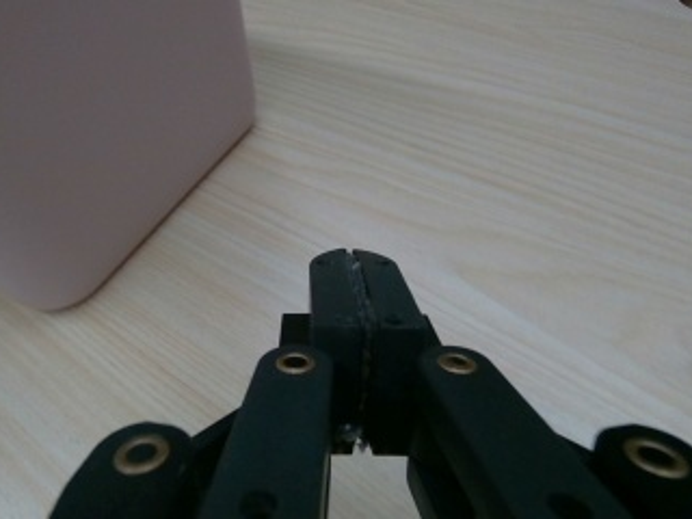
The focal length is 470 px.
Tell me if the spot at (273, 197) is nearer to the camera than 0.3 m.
yes

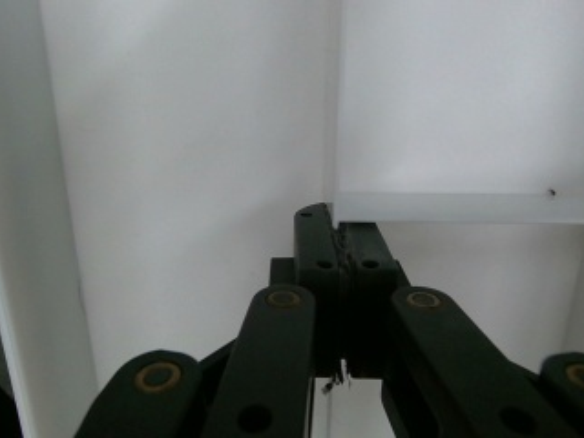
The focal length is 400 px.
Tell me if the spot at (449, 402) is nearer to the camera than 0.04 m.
no

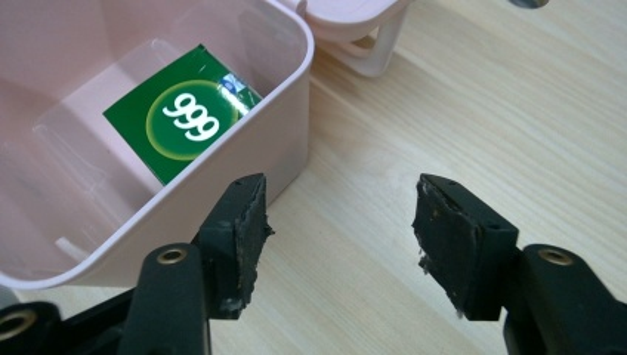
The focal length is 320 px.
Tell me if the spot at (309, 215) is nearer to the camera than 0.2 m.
no

